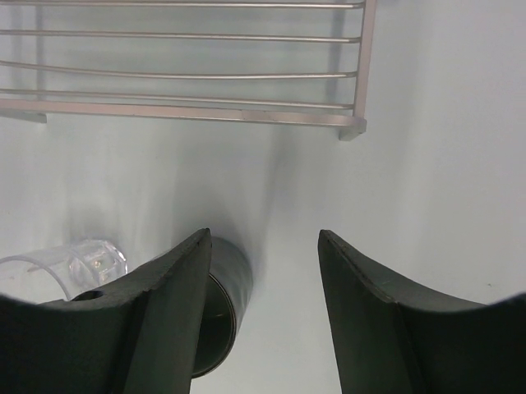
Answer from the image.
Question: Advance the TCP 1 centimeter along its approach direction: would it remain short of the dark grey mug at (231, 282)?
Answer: Yes.

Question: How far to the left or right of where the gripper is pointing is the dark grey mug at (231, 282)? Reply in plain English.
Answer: 2.5 centimeters to the left, approximately.

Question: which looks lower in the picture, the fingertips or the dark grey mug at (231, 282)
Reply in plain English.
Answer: In the picture, the dark grey mug at (231, 282) appears lower than the fingertips.

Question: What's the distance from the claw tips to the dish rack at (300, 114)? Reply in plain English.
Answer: Close to 8.2 centimeters.

